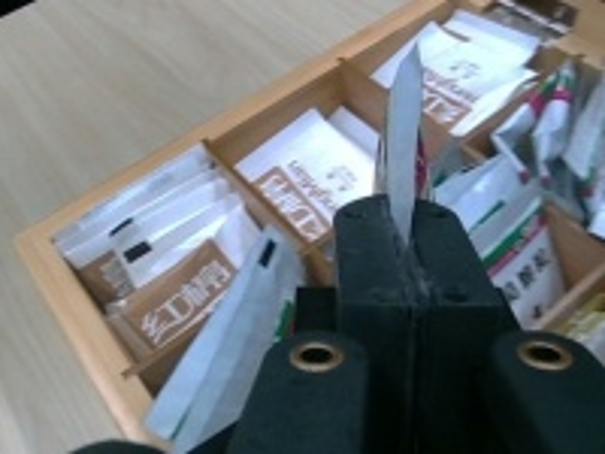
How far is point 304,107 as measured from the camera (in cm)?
28.1

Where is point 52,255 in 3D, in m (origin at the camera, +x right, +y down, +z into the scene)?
(-0.088, 0.010, 0.237)

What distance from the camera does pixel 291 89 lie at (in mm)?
273

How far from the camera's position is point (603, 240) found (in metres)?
0.203

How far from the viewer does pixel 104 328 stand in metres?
0.215

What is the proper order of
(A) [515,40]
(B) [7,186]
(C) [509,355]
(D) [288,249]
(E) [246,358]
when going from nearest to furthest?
(C) [509,355], (E) [246,358], (D) [288,249], (A) [515,40], (B) [7,186]

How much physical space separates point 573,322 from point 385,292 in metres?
0.146

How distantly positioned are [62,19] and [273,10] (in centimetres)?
15.5

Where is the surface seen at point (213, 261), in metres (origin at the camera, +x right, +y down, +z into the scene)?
(-0.033, 0.013, 0.249)

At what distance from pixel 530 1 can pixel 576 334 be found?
0.511ft

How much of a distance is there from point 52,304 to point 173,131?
0.575 feet

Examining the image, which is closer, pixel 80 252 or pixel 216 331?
pixel 216 331

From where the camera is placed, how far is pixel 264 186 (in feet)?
0.885

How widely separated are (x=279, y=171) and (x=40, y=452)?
150 millimetres

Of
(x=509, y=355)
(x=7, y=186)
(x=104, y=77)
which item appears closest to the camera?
(x=509, y=355)

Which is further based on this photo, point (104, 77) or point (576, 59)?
point (104, 77)

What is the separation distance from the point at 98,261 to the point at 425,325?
0.635ft

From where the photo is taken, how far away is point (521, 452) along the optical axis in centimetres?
6.1

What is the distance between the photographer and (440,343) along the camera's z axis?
0.246ft

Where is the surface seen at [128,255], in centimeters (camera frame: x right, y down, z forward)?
(-6.5, 1.1, 24.8)

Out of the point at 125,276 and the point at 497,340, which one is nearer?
the point at 497,340

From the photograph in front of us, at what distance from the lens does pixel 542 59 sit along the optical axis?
0.886 feet

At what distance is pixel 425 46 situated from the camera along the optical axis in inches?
11.41
